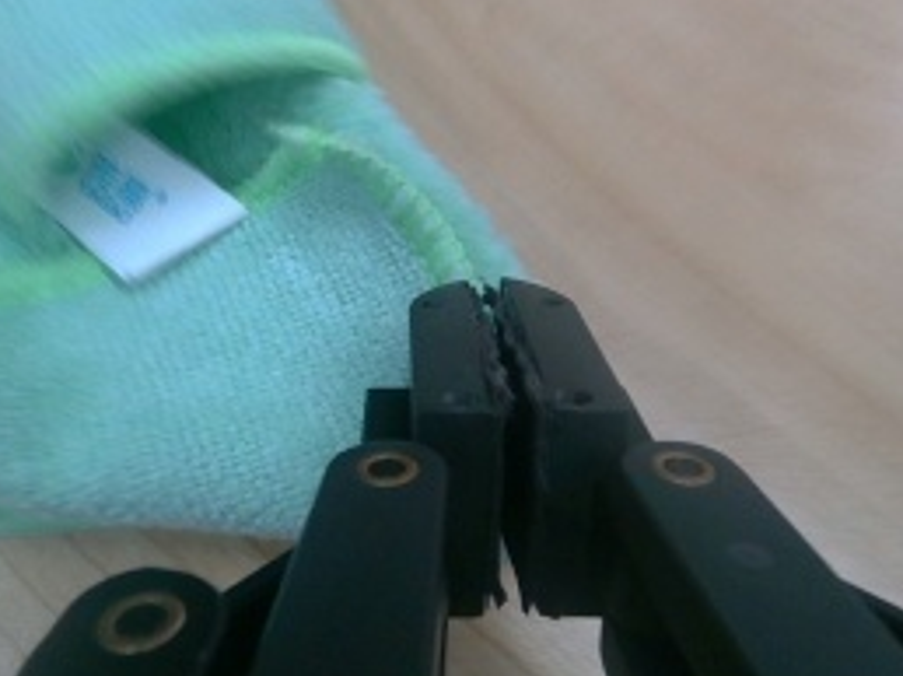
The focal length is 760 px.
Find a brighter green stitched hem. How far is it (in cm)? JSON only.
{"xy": [145, 85], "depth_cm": 10.9}
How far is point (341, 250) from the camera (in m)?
0.118
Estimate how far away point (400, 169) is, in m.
0.122
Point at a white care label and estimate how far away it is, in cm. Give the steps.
Position in the image: (138, 204)
Endpoints: (96, 252), (185, 163)
Apparent span = √((185 − 96)² + (252 − 163)²) = 126 px
Real span ≈ 2.0 cm
Distance = focal length × real span ÷ apparent span = 760 × 2.0 ÷ 126 = 12.1 cm
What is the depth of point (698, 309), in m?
0.142
